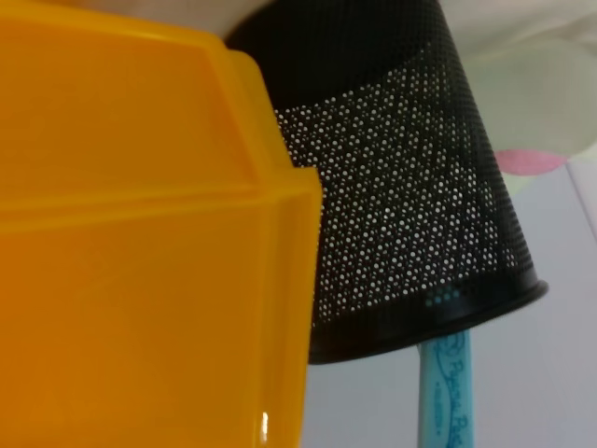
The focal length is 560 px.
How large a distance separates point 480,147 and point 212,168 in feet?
0.323

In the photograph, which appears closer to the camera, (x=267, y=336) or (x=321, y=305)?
(x=267, y=336)

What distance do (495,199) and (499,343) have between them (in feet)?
1.463

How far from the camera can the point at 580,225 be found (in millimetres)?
755

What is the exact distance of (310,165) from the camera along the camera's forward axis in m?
0.165

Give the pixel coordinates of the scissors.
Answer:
[448,393]

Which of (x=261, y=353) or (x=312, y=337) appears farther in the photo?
(x=312, y=337)

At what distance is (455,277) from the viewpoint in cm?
15.7

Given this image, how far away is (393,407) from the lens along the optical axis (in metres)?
0.465

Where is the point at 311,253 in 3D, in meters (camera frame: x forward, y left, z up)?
(0.123, -0.001, -0.006)

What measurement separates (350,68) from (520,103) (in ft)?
0.384

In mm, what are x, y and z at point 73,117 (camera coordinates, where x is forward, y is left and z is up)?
(91, 37, 17)

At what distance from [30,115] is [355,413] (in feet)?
1.308

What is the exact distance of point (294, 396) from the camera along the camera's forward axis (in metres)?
0.130

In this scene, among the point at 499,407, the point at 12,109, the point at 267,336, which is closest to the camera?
the point at 12,109

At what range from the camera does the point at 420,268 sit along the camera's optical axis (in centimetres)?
15.7

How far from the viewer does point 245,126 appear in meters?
0.110

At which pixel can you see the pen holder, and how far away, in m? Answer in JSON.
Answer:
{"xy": [401, 187], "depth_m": 0.159}

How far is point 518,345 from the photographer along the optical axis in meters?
0.590
